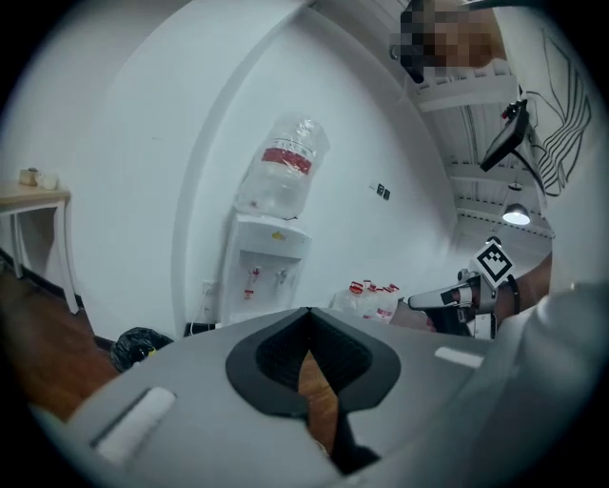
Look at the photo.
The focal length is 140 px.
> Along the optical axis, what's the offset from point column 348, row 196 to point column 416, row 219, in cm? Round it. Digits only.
65
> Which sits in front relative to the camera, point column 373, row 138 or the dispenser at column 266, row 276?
dispenser at column 266, row 276
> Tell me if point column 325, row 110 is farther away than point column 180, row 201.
Yes
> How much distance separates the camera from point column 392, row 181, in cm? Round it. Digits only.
127
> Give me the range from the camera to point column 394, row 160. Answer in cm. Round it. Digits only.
122
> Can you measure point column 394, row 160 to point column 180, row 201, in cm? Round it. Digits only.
173
